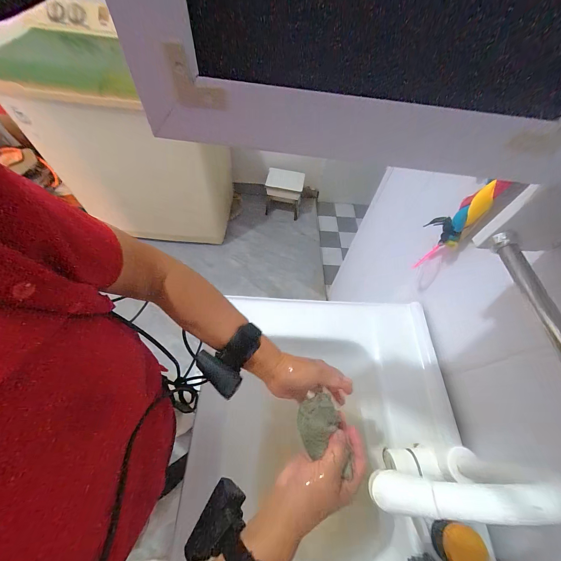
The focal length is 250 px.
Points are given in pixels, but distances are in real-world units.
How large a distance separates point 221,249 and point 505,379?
4.802 feet

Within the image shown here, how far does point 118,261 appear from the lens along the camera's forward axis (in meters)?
0.262

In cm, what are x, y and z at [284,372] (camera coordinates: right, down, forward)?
(0.5, 12.7, 34.0)

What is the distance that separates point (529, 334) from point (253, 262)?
4.453ft

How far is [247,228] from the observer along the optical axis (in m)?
1.737

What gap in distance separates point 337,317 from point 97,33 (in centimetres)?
134.3

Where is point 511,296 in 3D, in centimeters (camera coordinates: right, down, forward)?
(34.4, 2.4, 37.0)

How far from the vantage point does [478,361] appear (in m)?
0.428

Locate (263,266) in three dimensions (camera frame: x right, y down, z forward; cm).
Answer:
(-10.6, -9.2, 158.7)

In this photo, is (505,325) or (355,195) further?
(355,195)

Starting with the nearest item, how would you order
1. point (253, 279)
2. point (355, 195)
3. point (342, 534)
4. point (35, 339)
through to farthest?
point (35, 339), point (342, 534), point (253, 279), point (355, 195)

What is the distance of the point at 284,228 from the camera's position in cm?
175.4

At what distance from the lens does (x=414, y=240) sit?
3.492 feet

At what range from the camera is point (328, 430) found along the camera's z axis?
0.309 meters

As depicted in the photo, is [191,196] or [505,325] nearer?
[505,325]

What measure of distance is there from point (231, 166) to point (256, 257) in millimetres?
631

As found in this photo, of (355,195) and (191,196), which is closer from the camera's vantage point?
(191,196)

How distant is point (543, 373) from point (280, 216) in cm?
158.4

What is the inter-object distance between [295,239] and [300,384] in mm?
1458

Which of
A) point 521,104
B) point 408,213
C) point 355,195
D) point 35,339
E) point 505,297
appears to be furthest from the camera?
point 355,195

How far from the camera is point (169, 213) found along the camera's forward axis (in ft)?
4.151

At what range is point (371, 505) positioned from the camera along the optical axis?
43.7cm

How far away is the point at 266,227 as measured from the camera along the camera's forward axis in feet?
5.722
